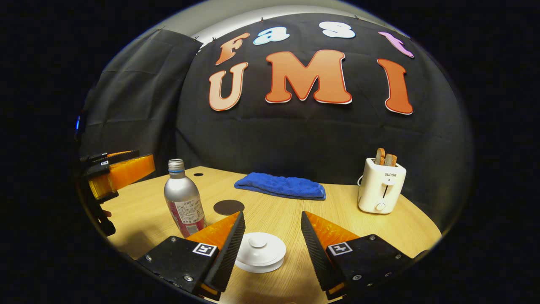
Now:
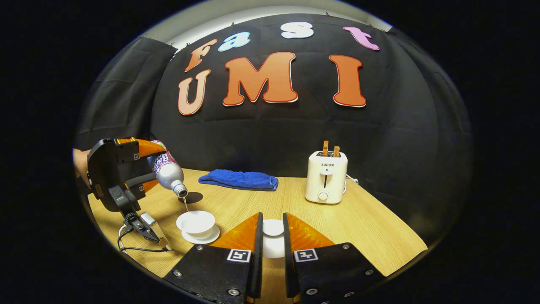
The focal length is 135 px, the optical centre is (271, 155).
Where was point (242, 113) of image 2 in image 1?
[287, 112]
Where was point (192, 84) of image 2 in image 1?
[226, 78]
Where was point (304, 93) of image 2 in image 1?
[357, 95]
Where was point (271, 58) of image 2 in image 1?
[319, 55]
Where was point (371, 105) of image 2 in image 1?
[416, 113]
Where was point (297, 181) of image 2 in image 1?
[343, 189]
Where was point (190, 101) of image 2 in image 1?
[223, 96]
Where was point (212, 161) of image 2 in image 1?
[248, 162]
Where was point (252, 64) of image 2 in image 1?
[298, 59]
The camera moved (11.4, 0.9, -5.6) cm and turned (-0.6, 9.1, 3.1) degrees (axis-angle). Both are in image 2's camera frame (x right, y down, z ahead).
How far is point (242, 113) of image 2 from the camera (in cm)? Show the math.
Same point in image 1: (287, 112)
Lens distortion: too large to triangulate
Depth by eye ≈ 60.3 cm
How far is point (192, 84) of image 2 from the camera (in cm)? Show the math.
Same point in image 1: (226, 78)
Lens distortion: too large to triangulate
Depth by eye ≈ 63.6 cm
